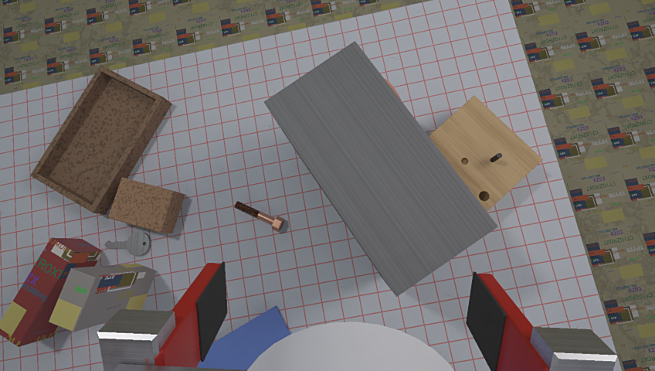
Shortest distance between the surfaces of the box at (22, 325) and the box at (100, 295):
3.9 centimeters
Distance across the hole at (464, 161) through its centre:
0.6 centimeters
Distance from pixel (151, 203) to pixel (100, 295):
9.5 centimeters
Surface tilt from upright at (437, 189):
90 deg
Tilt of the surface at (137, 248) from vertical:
90 deg
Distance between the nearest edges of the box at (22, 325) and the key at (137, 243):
0.6 centimeters
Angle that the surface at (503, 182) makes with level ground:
0 deg
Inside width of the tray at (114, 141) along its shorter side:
7.2 centimeters
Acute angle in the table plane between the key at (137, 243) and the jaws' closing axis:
3 deg
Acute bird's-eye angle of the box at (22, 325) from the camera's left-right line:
63 deg
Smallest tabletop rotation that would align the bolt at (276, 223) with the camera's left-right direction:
25 deg
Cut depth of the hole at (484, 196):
1.2 centimeters
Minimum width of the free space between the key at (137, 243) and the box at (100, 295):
0.8 centimeters
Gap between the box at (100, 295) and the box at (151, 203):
3.8 centimeters
